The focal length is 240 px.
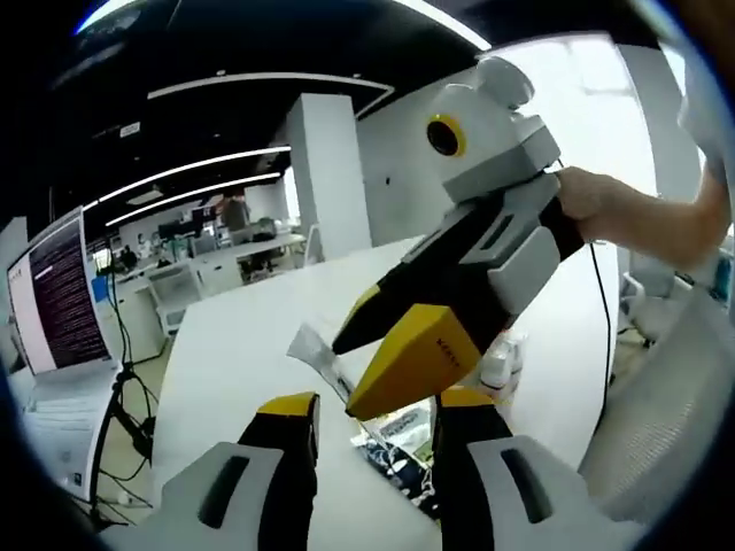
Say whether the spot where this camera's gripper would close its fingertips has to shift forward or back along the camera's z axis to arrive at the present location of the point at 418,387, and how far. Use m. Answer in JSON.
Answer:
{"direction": "back", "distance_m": 0.051}

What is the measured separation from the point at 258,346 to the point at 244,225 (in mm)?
3689

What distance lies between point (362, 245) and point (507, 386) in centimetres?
311.5

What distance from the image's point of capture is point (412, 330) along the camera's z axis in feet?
0.248

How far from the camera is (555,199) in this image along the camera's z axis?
0.287ft

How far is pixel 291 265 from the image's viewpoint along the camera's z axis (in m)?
3.101

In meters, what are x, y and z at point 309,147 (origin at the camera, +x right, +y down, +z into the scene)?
(-0.764, -1.543, 2.583)

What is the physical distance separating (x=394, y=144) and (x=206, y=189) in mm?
4402

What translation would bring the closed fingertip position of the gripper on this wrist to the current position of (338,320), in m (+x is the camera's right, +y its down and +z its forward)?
(-0.081, 0.060, 0.456)

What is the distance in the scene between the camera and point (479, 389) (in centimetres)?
22.2

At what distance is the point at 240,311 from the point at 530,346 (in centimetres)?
80.0

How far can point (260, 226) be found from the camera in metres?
3.212

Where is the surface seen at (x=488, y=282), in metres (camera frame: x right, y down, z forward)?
(0.040, 0.003, 0.077)

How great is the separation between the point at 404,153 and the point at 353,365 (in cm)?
324.7

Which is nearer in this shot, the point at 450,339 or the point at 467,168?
the point at 450,339

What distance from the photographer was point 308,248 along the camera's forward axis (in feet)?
6.369

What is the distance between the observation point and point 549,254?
2.92 inches

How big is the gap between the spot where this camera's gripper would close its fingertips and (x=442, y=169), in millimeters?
125

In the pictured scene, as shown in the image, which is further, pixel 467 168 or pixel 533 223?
pixel 467 168

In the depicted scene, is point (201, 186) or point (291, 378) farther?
point (201, 186)

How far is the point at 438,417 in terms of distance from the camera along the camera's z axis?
3.03 inches

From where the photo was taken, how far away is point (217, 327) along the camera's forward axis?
60.9cm

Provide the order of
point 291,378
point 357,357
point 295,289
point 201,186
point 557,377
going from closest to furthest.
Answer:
point 557,377 < point 291,378 < point 357,357 < point 295,289 < point 201,186

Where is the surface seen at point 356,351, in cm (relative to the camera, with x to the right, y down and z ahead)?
(-3.1, 14.5, 44.7)

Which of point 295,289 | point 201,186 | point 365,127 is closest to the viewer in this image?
point 295,289

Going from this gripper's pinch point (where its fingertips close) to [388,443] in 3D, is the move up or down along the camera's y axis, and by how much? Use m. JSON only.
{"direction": "down", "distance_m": 0.150}

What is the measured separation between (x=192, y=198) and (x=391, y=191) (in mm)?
4729
